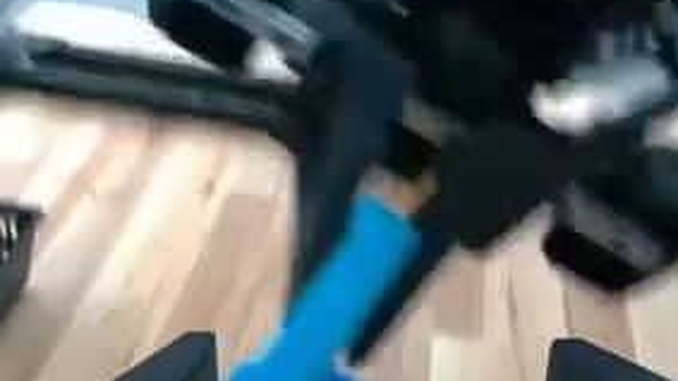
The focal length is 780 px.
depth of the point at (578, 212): 24.6 centimetres
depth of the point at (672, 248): 24.1 centimetres
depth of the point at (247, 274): 52.0 centimetres
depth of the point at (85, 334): 45.9 centimetres
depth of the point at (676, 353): 50.6 centimetres
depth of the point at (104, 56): 71.8 centimetres
